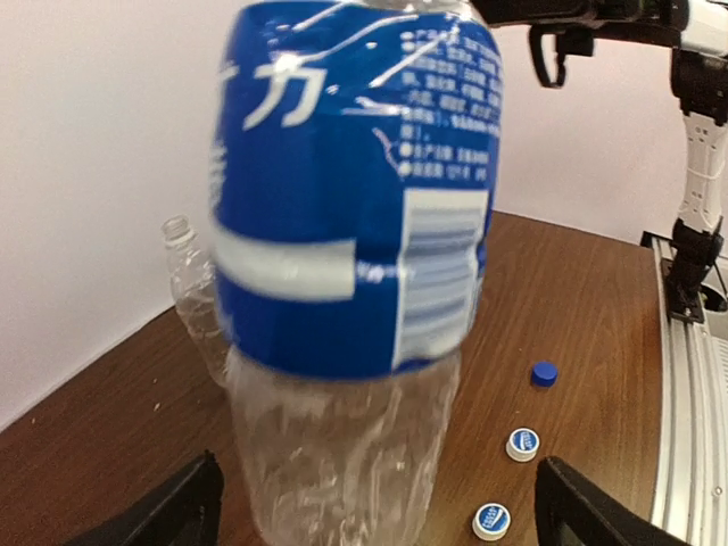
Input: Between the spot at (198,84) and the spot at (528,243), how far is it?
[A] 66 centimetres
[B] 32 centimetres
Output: A
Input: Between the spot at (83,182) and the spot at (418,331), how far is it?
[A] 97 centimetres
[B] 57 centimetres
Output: B
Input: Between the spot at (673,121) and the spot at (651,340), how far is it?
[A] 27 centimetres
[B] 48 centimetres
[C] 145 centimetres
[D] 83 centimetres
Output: B
